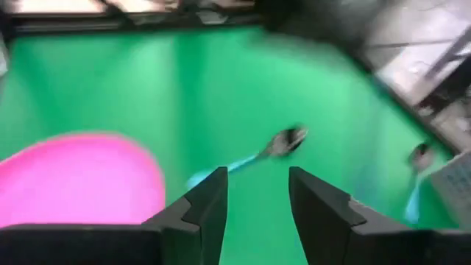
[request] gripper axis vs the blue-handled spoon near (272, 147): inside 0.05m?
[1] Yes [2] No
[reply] 2
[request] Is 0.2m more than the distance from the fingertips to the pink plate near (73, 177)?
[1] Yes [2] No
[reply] 2
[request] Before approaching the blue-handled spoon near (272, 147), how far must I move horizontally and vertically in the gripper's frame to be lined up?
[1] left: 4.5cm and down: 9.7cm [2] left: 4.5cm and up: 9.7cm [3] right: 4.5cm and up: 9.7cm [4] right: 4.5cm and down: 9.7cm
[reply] 4
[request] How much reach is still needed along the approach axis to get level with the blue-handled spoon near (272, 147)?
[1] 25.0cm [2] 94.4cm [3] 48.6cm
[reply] 1
